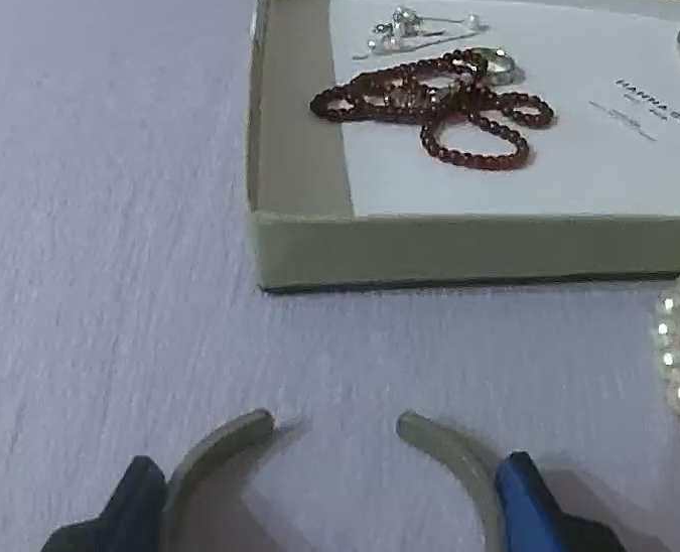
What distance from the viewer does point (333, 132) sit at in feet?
0.657

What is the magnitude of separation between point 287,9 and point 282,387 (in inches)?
7.30

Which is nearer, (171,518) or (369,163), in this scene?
(171,518)

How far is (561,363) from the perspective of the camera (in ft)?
0.472

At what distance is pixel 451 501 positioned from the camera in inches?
4.77

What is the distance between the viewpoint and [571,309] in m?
0.154

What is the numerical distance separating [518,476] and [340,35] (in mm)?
200

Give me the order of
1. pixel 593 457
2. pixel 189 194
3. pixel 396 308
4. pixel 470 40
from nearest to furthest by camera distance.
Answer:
pixel 593 457
pixel 396 308
pixel 189 194
pixel 470 40

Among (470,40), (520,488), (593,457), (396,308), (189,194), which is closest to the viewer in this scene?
(520,488)

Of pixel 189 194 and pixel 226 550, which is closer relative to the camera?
pixel 226 550

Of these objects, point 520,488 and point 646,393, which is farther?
point 646,393

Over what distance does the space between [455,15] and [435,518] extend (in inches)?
8.79

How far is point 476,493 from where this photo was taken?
12.1 cm

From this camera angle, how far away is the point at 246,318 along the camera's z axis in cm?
15.2

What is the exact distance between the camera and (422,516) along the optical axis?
0.391ft

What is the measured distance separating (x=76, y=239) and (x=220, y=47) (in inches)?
4.54

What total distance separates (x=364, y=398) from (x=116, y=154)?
0.121 m

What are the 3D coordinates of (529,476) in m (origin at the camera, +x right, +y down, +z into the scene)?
(0.035, 0.036, 0.106)

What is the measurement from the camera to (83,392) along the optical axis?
0.138 metres

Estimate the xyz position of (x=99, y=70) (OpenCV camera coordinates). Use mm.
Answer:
(-100, -88, 236)

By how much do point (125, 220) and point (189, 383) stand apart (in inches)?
2.45

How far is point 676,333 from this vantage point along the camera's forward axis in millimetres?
143

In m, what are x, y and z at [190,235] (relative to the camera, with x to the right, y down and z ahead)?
(-0.042, -0.012, 0.171)
